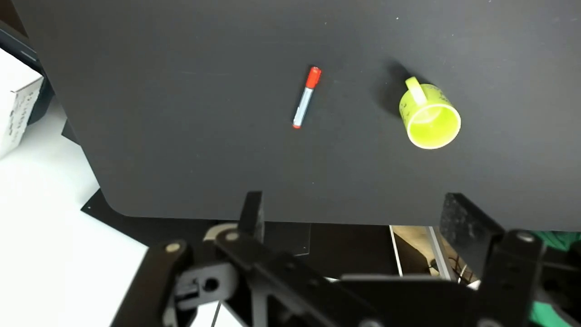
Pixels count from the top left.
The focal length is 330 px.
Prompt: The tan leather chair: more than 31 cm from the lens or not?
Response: I can't spot any tan leather chair.

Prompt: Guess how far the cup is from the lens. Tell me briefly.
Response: The cup sits 62.1 cm from the camera.

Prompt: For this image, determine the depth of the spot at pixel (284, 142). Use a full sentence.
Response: The distance between the camera and the spot at pixel (284, 142) comes out to 73.6 cm.

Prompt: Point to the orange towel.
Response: I don't see an orange towel.

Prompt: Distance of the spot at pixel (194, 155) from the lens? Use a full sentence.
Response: Along the camera's viewing axis, the spot at pixel (194, 155) is 77.9 cm out.

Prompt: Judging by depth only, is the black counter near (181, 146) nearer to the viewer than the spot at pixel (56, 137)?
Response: yes

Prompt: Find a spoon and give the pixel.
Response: There isn't a spoon in this view.

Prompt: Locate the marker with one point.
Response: (307, 97)

